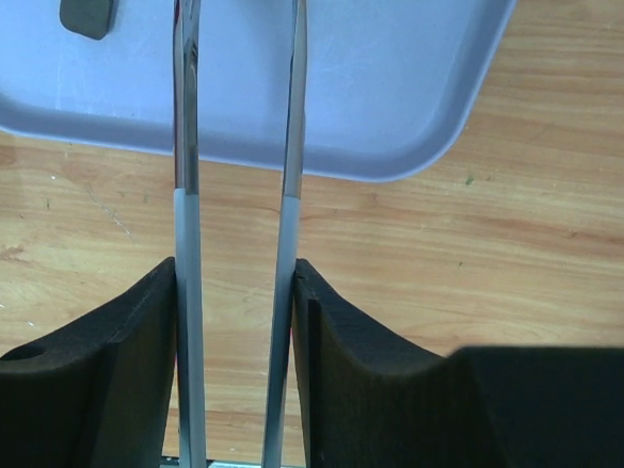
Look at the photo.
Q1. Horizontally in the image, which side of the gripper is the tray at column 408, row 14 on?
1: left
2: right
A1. 2

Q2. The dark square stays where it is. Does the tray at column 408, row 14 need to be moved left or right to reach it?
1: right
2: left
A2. 2

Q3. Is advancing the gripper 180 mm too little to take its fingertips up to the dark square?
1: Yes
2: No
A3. 2

